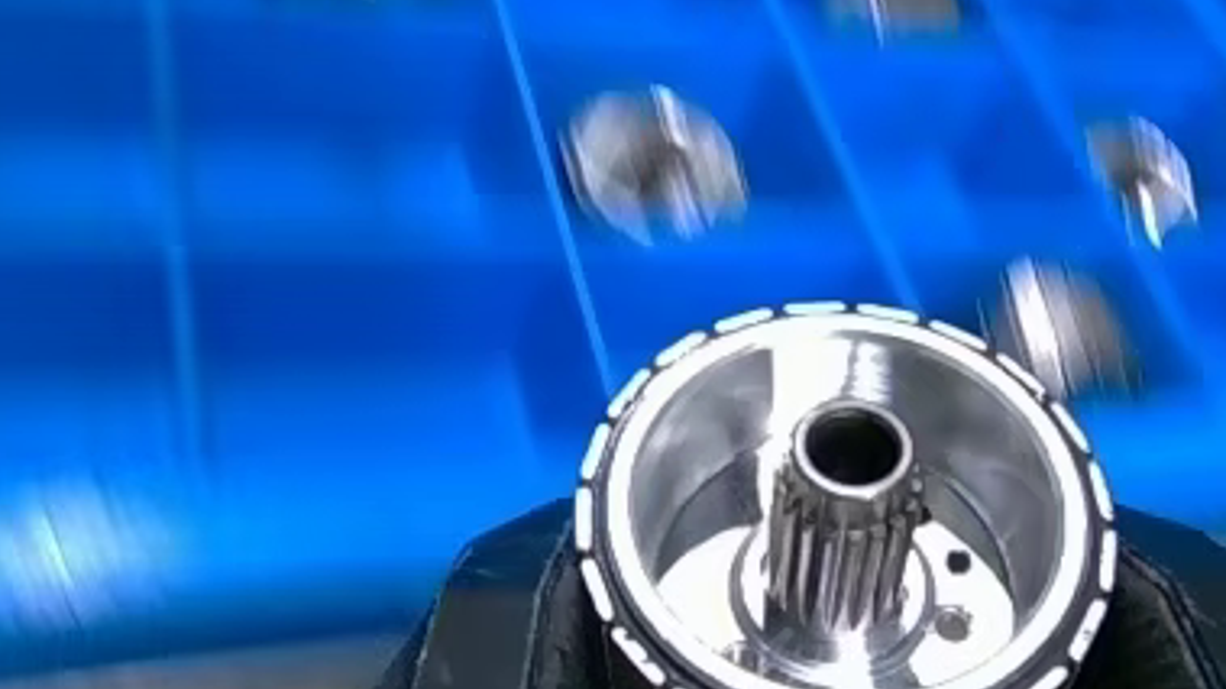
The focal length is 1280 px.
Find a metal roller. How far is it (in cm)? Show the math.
Pixel: (842, 583)
Edges: (587, 583), (1111, 583)
Size in the image = 1111 − 587 = 524 px
Real size ≈ 3.3 cm
Depth = focal length × real size / size in the image = 1280 × 3.3 / 524 = 8.1 cm
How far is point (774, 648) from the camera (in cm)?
8.7
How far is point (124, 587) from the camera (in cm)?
13.0
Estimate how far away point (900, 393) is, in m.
0.093
